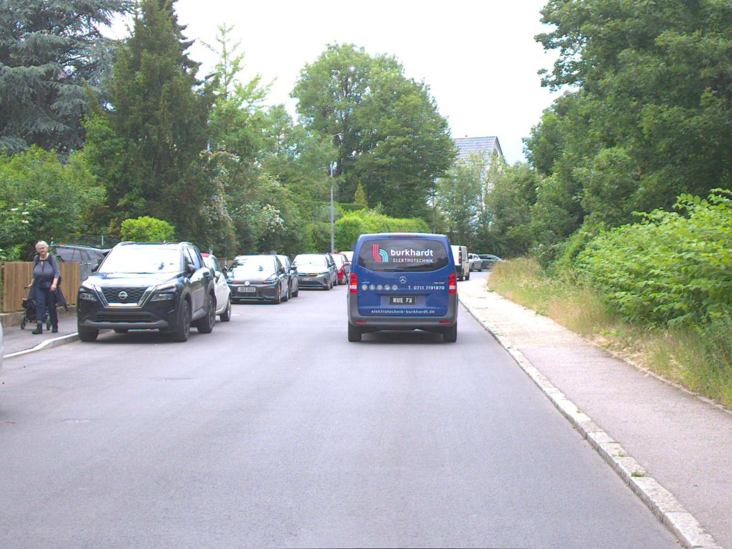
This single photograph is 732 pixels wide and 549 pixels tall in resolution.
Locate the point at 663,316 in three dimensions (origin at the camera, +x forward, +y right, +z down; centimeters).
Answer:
(2154, 410, 58)

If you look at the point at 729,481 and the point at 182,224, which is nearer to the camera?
the point at 729,481

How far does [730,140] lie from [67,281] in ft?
53.9

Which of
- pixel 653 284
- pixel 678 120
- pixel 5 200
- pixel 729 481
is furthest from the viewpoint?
pixel 678 120

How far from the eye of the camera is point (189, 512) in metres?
9.33

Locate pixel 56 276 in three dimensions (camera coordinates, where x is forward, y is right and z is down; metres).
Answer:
(27.23, -5.36, 0.04)

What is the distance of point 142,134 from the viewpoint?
163 ft

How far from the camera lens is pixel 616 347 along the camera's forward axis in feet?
71.3

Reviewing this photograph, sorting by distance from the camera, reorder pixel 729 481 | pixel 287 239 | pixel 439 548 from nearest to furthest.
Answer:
pixel 439 548 → pixel 729 481 → pixel 287 239

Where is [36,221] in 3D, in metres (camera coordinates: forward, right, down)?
(30.49, -6.38, -1.02)

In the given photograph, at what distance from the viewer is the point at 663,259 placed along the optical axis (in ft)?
69.4

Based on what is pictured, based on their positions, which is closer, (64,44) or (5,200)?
(5,200)

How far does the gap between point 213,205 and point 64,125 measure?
43.2ft

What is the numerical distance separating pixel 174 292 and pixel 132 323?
0.86 m

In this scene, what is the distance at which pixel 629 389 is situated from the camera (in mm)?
17170

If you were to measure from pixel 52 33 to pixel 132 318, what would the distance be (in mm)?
35276

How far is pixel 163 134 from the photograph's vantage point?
49.8 metres

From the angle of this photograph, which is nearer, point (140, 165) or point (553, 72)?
point (140, 165)

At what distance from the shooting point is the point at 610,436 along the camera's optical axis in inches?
505

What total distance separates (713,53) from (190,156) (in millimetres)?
20608

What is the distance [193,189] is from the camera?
48.4 metres

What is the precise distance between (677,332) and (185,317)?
367 inches

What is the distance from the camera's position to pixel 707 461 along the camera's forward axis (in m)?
11.1
